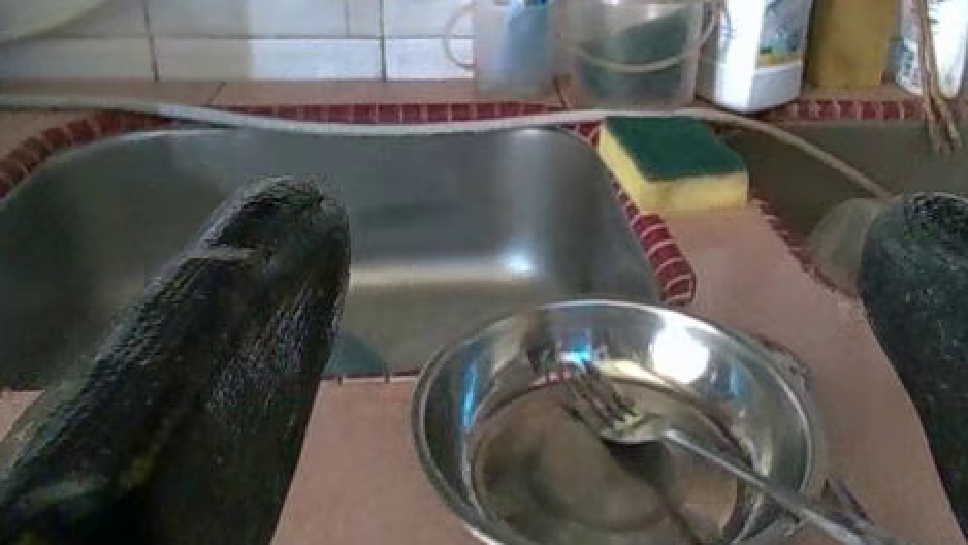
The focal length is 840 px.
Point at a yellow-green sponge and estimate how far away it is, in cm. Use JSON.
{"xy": [671, 164], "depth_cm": 50.6}
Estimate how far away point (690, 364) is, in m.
0.333
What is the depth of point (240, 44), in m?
0.676
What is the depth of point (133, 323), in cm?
6.8
